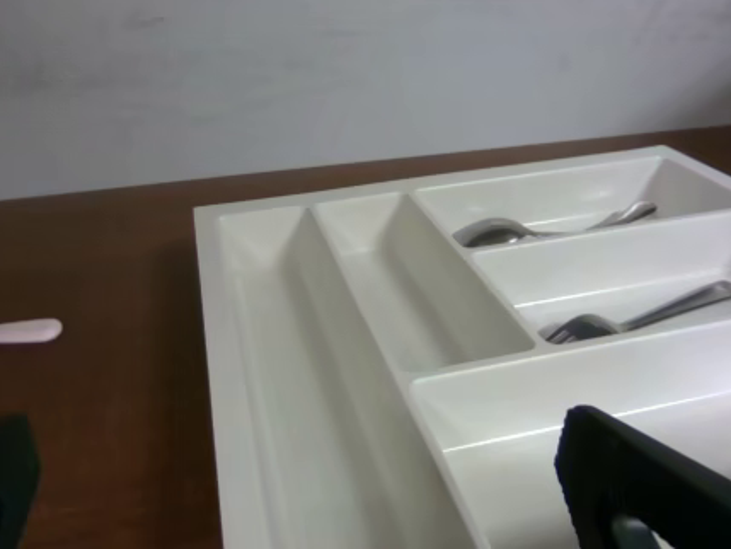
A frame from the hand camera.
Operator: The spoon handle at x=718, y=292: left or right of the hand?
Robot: right
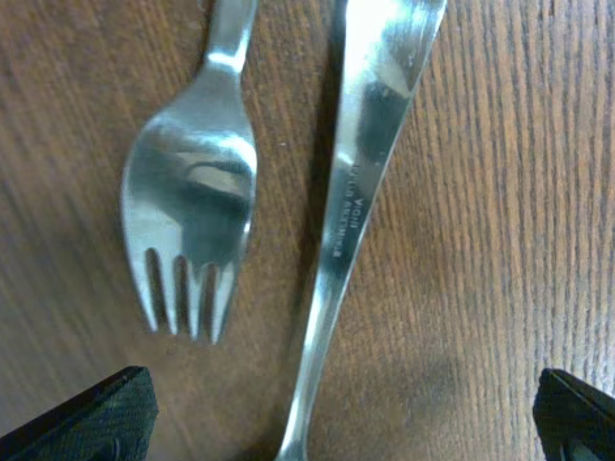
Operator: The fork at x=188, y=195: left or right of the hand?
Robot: left
